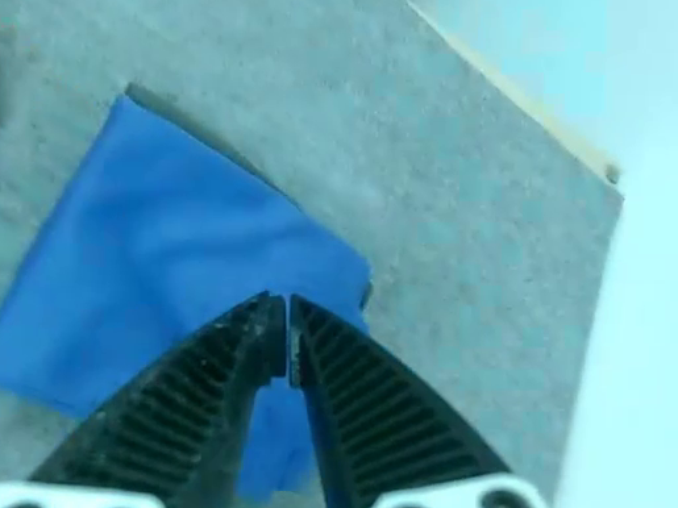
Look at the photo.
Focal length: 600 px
<question>Could you estimate how far the surface at (489,374) is from the camera?</question>
<answer>Around 46.4 cm.</answer>
<question>Could you estimate how far the surface at (350,292) is from the camera?</question>
<answer>Around 34.0 cm.</answer>
<question>Could you estimate how far the surface at (512,428) is from the camera?</question>
<answer>Around 47.2 cm.</answer>
